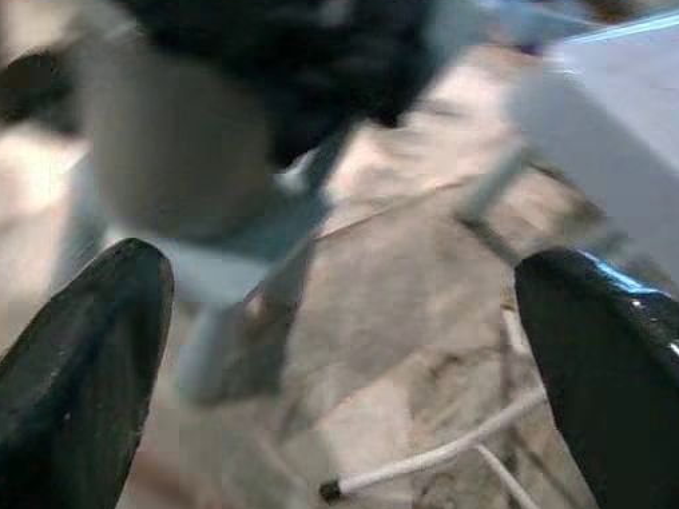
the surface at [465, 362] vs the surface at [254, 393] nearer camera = surface at [254, 393]
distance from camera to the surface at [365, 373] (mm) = 1043
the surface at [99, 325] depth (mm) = 68
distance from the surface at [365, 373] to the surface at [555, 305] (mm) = 977
